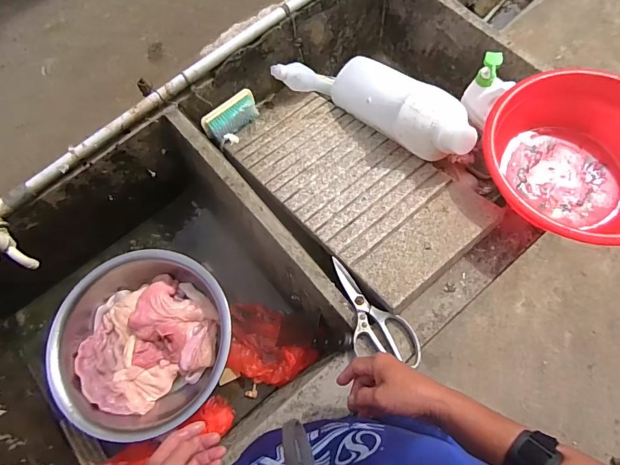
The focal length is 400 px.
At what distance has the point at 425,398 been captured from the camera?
427mm

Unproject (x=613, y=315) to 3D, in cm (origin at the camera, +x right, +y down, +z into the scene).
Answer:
(92.9, 25.6, 123.7)

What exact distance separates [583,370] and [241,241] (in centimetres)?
109.1

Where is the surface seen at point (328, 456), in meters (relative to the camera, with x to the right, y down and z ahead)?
(0.014, 0.172, 0.309)

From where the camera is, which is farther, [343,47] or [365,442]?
[343,47]

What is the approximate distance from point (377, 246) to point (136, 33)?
3.932 feet

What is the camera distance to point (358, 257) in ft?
2.13

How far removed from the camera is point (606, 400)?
1.17m

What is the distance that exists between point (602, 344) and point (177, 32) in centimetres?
168.1

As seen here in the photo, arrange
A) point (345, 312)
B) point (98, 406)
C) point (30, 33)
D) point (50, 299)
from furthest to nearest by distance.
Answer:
point (30, 33)
point (50, 299)
point (98, 406)
point (345, 312)

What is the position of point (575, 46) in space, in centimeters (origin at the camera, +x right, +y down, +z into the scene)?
(102.9, -72.3, 156.3)

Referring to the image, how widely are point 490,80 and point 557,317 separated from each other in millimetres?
859

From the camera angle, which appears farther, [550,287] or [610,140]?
[550,287]

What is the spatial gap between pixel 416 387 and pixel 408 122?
43.7cm

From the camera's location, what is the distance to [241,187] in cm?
72.0

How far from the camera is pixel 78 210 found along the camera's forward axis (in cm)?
81.3

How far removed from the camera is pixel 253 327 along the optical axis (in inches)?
32.66

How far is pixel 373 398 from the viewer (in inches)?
17.65

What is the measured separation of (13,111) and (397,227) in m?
1.30

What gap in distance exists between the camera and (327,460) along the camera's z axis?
1.003 feet

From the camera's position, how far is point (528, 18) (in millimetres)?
1631

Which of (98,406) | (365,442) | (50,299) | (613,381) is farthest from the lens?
(613,381)
